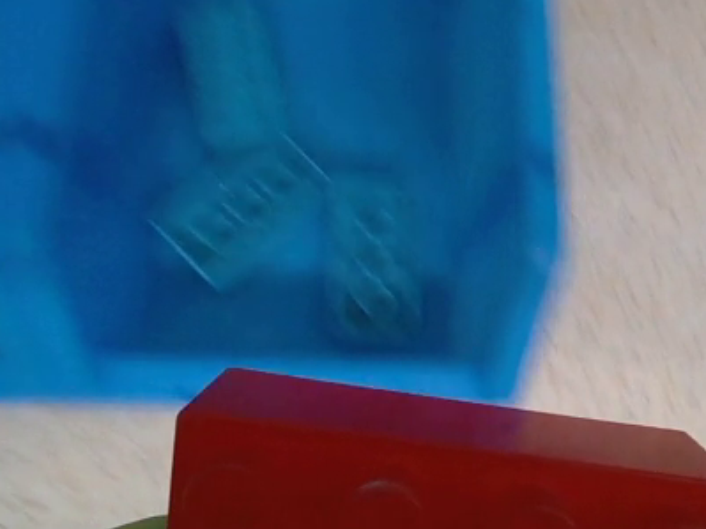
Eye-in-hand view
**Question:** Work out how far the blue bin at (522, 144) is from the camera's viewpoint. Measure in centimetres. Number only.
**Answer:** 20.3

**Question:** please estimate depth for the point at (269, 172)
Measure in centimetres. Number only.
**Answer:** 28.9

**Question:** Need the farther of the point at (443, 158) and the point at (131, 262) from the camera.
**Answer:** point at (443, 158)

